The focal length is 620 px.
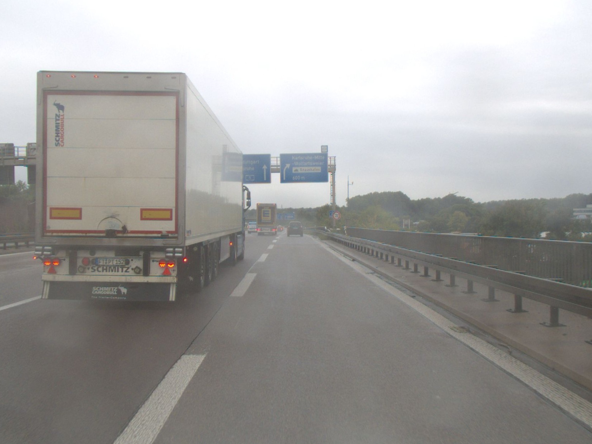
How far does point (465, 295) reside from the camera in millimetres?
11977

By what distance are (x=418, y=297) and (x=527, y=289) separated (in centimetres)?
390

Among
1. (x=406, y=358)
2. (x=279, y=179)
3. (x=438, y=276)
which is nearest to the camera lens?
(x=406, y=358)

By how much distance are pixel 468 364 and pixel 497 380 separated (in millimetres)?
663

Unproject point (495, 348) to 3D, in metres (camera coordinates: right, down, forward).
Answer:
(2.45, 1.49, 7.72)

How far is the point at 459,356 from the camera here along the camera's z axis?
734cm

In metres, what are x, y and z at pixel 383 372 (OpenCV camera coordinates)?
(0.91, 1.50, 6.53)

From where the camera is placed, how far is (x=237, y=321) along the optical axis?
9.73m

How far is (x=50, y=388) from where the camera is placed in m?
5.87

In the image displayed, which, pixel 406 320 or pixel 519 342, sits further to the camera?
pixel 406 320

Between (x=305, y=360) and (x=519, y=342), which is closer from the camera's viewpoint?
(x=305, y=360)

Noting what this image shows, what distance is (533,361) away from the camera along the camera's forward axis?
6.98 metres

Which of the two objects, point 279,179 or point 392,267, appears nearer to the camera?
point 392,267

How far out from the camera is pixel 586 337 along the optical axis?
766 centimetres

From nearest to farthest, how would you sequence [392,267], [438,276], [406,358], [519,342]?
1. [406,358]
2. [519,342]
3. [438,276]
4. [392,267]

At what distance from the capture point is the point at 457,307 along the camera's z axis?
10.7 m

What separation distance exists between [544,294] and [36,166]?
6330cm

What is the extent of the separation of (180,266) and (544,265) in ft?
21.2

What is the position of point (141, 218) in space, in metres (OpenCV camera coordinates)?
(-2.41, -0.06, 9.64)

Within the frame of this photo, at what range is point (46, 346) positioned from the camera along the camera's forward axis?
7688mm

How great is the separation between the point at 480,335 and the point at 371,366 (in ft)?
8.59

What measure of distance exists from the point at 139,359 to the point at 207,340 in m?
2.50

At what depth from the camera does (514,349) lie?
302 inches
